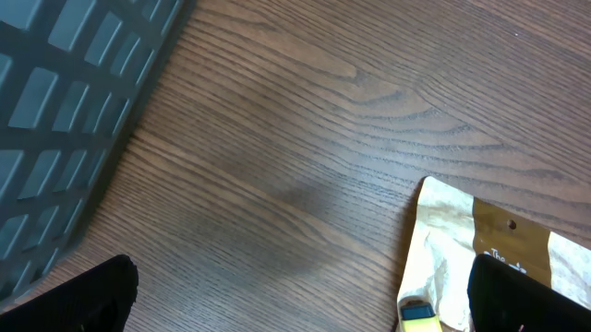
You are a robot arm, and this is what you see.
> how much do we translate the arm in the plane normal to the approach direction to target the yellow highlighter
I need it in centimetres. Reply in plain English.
Adjust 8.5 cm right and 11.6 cm down.
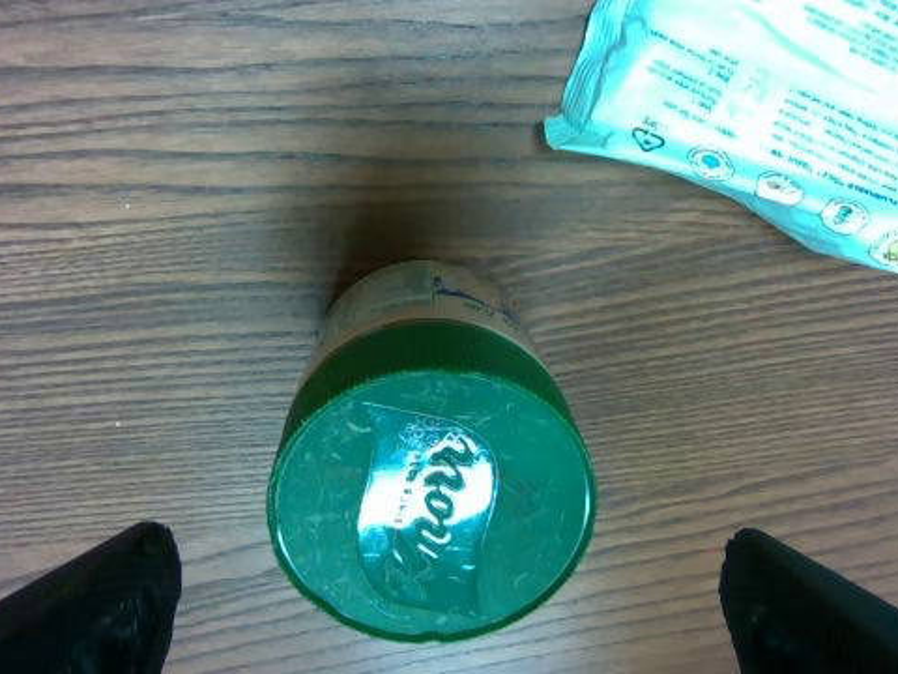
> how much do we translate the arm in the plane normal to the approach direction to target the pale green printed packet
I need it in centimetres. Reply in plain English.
Adjust 10.4 cm right and 5.8 cm up.
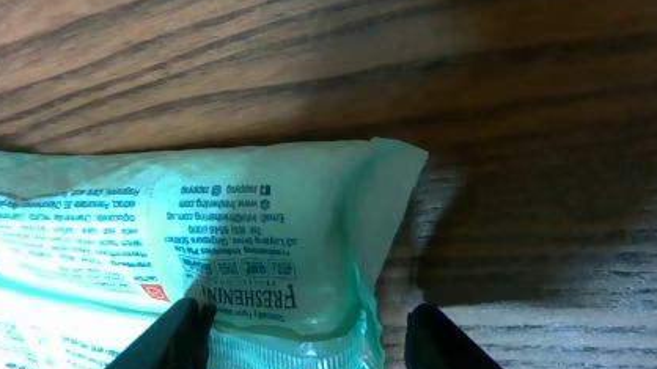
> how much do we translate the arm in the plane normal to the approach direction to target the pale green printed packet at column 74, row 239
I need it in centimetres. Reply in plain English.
Adjust 4.8 cm left and 1.0 cm up.
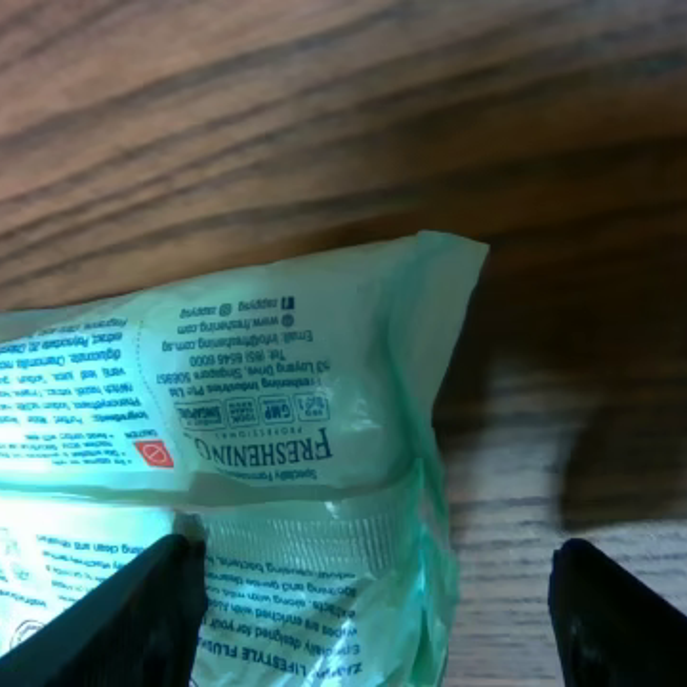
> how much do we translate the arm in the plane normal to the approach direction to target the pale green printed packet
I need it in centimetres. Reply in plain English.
Adjust 2.4 cm left and 2.7 cm up.
